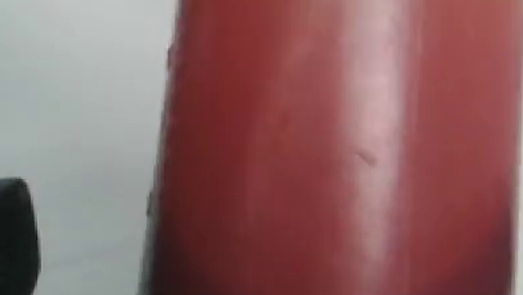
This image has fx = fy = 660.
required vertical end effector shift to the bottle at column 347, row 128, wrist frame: Up: 35 millimeters.
